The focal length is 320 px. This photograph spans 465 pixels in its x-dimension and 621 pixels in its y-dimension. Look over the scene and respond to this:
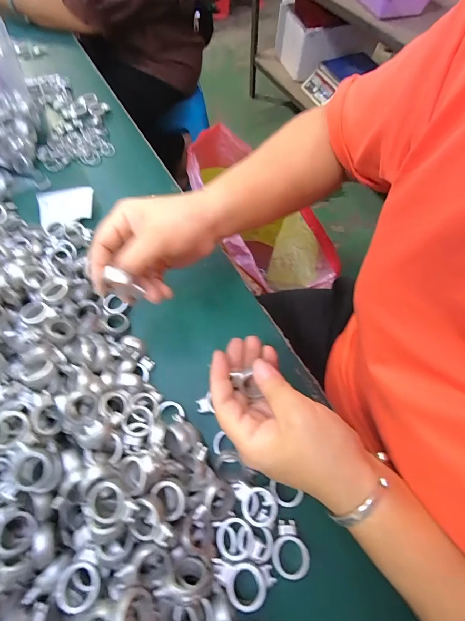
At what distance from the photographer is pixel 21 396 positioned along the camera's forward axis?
0.255 m

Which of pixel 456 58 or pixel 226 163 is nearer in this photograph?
pixel 456 58

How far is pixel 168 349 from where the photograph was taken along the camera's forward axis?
1.087 feet

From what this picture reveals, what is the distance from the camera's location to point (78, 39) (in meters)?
0.626

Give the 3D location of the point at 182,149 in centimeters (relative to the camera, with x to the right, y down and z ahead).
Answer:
(-16.8, -54.4, 101.6)

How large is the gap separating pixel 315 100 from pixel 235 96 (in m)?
0.534

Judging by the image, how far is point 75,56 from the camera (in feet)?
1.951

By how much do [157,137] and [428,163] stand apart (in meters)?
0.942

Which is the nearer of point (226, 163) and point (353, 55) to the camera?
point (226, 163)

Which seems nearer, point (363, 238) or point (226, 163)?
point (226, 163)

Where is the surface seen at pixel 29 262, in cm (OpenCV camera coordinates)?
(-22.6, -5.4, 33.8)

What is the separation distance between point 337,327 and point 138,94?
2.620ft

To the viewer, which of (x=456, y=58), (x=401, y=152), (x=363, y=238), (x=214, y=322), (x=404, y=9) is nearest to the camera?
(x=456, y=58)

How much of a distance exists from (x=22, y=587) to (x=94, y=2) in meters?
0.896

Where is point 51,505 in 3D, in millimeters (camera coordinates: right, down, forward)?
(-134, 142, 238)

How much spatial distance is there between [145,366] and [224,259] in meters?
0.147

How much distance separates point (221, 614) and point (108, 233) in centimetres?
28.3

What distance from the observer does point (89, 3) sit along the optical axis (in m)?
0.578

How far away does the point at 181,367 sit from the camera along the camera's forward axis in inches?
12.84

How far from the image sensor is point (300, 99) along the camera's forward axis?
1421 mm

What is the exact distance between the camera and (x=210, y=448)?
286 millimetres

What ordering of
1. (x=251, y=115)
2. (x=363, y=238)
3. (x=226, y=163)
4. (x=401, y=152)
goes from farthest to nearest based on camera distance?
(x=251, y=115) → (x=363, y=238) → (x=226, y=163) → (x=401, y=152)

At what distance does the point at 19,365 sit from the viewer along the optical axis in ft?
0.903
